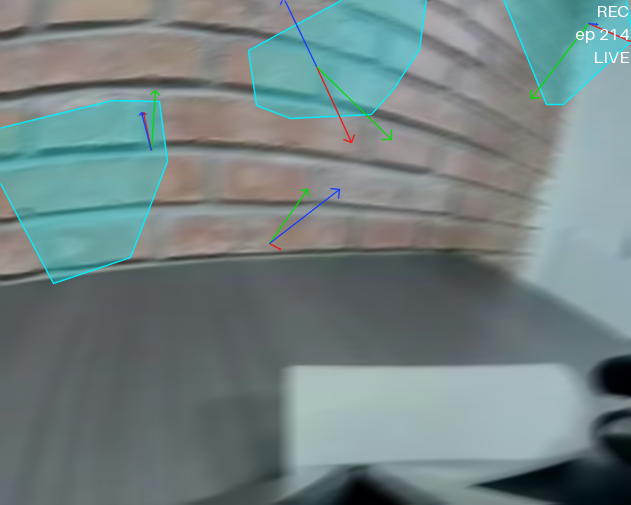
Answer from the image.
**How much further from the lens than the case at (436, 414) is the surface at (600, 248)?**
about 20.9 cm

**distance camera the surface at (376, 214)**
about 40.5 cm

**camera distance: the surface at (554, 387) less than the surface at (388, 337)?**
yes

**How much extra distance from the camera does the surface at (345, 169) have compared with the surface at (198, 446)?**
about 25.7 cm

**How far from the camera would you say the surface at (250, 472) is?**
about 10.2 cm

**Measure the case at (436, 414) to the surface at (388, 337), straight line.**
about 10.0 cm

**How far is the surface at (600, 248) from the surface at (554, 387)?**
about 35.0 cm

